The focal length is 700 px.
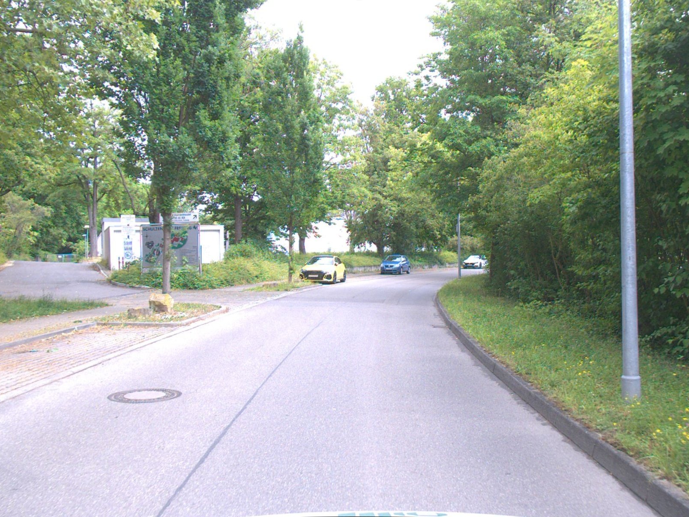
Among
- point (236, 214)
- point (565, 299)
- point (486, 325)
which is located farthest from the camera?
point (236, 214)

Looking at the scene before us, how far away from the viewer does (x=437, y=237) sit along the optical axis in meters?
75.7

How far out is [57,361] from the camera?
1000cm

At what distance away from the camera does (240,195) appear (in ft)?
140

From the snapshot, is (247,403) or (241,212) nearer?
(247,403)

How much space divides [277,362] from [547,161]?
7.14 meters

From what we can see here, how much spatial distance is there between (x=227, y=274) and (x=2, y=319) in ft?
58.6

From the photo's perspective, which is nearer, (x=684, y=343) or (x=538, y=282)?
(x=684, y=343)

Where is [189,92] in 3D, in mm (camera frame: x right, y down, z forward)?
(-3736, -3804, 16771)

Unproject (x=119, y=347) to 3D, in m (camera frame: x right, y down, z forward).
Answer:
(-3.67, 1.39, 11.42)

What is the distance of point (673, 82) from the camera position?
7.41 m

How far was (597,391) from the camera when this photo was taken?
6603 mm

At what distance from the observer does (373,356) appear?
10916 mm

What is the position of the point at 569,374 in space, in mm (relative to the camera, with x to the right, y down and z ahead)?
(2465, 1213, 7577)

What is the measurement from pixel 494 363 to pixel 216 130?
9715 mm

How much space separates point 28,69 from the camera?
11.1 metres

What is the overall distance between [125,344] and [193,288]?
17.8m

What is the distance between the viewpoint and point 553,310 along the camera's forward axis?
1652cm

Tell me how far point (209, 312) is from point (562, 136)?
9.90 m

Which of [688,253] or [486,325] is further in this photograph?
[486,325]

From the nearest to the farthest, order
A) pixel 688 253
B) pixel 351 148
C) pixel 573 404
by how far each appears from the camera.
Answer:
pixel 573 404 < pixel 688 253 < pixel 351 148

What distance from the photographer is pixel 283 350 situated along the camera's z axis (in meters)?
11.5

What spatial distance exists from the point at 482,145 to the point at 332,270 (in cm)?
1542
